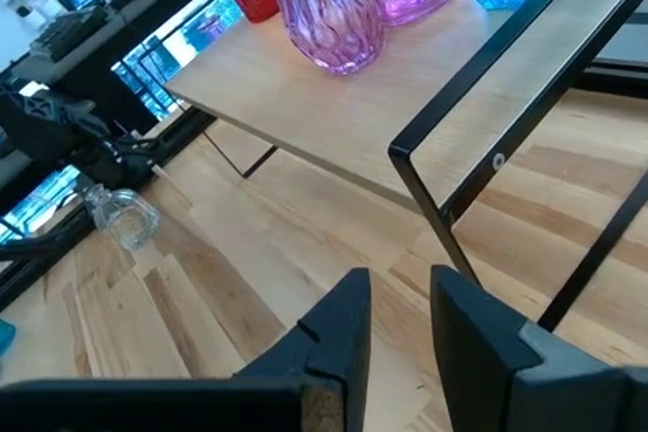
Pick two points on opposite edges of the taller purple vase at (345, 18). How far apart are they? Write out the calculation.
True span ≈ 5.8 cm
Opposite edges: (284, 18), (381, 18)
Apparent span = 381 − 284 = 97 px
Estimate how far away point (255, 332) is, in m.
0.382
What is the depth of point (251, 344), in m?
0.376
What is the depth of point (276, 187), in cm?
51.4
